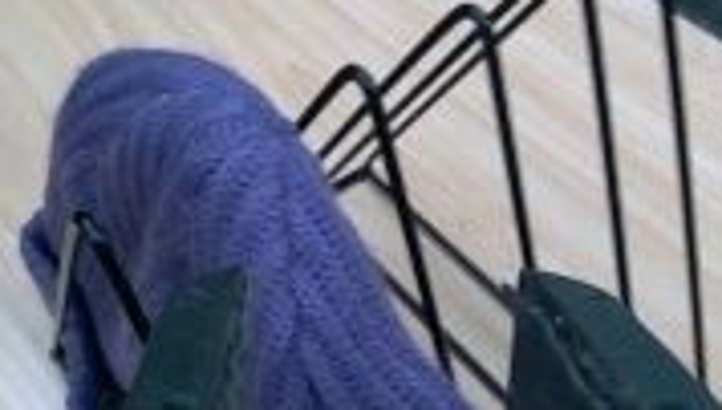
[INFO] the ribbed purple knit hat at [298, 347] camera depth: 16 centimetres
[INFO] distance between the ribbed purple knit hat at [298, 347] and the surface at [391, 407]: 2 centimetres
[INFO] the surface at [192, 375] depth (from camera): 8 centimetres
